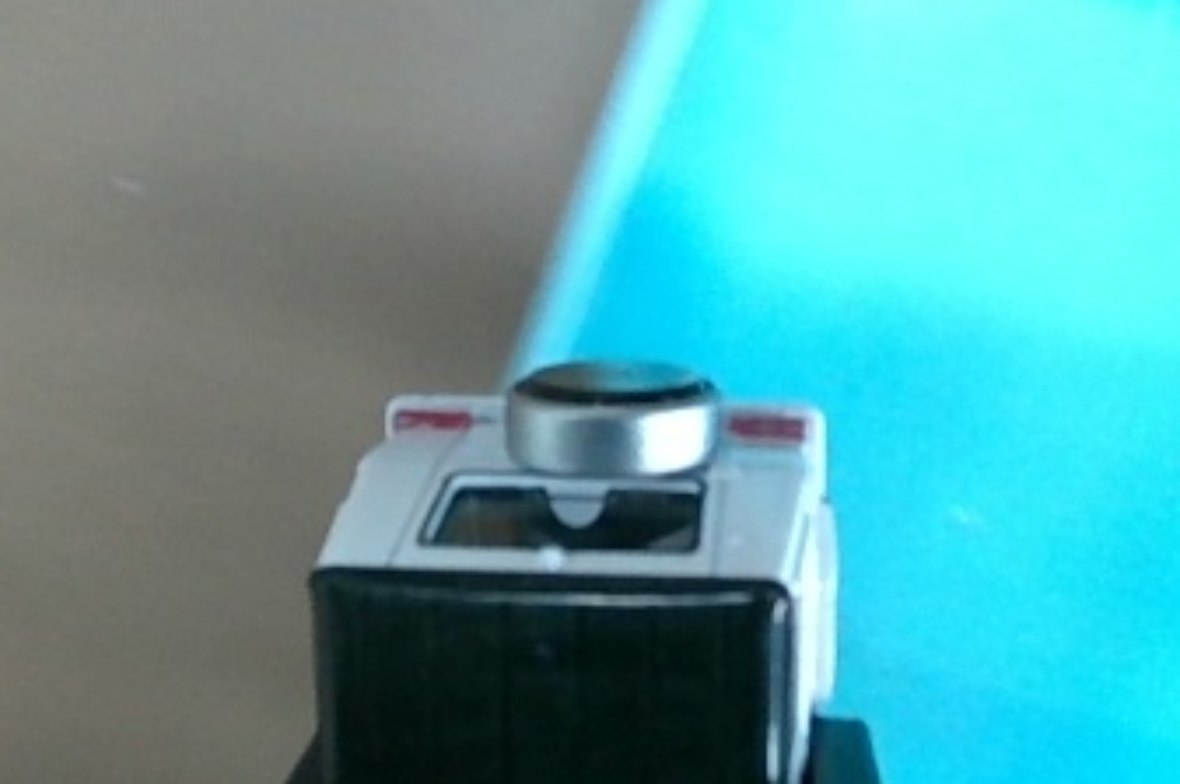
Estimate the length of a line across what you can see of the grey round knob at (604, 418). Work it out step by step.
Actual size ≈ 2.2 cm
Opposite edges: (505, 418), (716, 418)
Size in pixels = 716 - 505 = 211 px
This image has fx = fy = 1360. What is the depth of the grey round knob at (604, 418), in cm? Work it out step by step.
Depth = focal length · actual size / size in pixels = 1360 · 2.2 / 211 = 14.2 cm
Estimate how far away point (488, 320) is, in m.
0.33
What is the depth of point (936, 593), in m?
0.35
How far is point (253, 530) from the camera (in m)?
0.34
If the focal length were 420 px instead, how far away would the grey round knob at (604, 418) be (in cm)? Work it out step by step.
Depth = focal length · actual size / size in pixels = 420 · 2.2 / 211 = 4.4 cm
